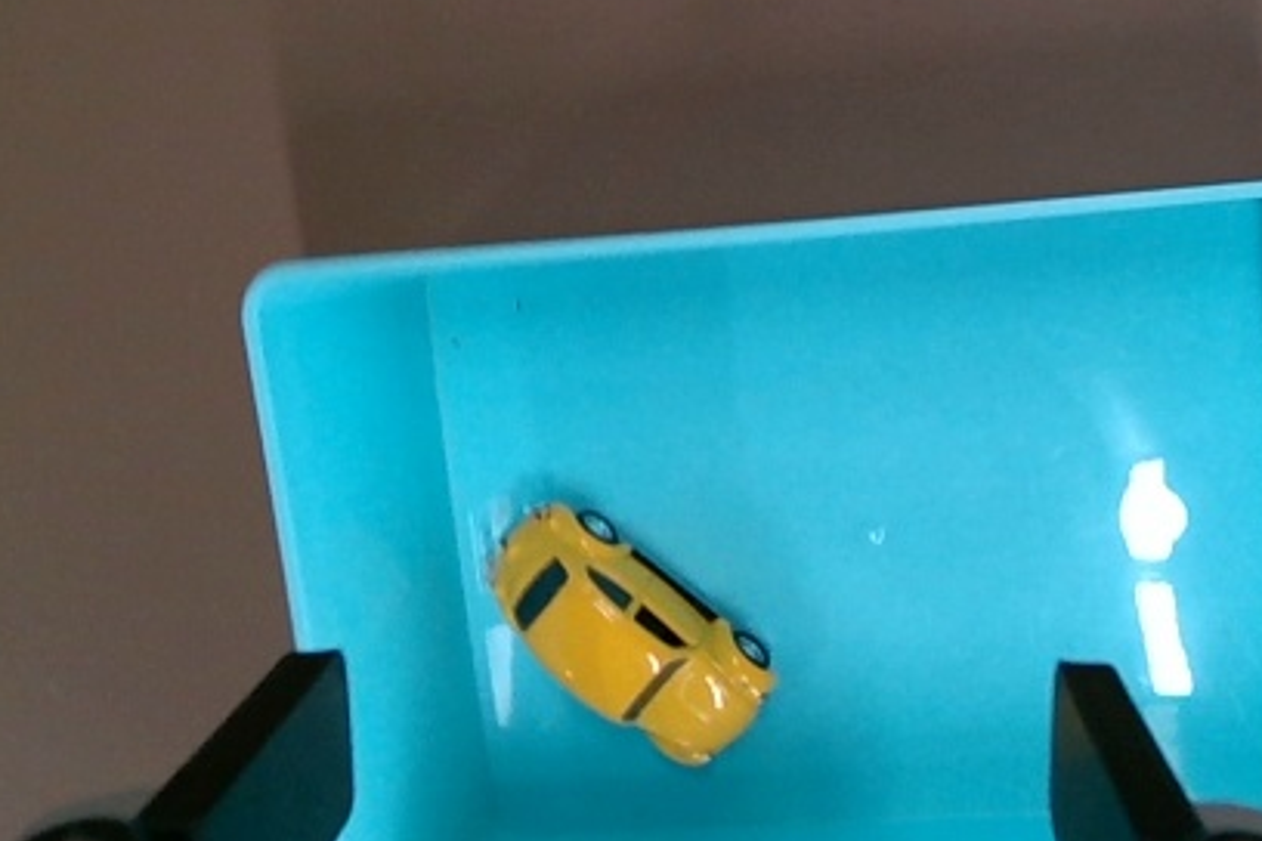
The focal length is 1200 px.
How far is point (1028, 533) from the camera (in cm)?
41.8
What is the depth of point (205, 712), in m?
0.451
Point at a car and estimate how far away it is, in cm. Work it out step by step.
Position in the image: (629, 629)
Endpoints: (505, 541), (742, 730)
Apparent size = √((742 - 505)² + (730 - 541)²) = 303 px
Real size ≈ 10.3 cm
Depth = focal length · real size / apparent size = 1200 · 10.3 / 303 = 40.8 cm
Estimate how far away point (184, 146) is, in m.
0.425
